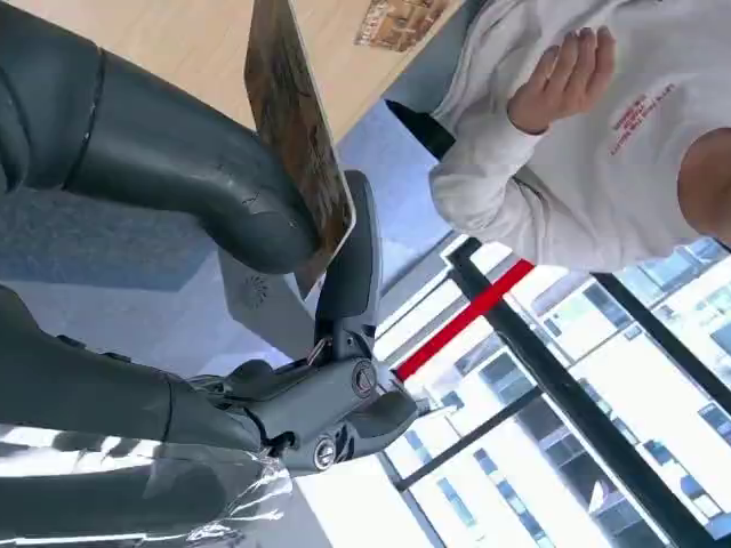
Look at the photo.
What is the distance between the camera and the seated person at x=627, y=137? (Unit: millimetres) 850
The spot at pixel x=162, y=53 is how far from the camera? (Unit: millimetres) 410
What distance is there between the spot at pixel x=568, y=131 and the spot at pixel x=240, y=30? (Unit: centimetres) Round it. 65
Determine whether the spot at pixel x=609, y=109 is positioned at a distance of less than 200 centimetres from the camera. yes
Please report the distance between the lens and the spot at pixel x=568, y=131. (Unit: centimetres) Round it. 89
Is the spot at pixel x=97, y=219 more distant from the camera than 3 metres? no
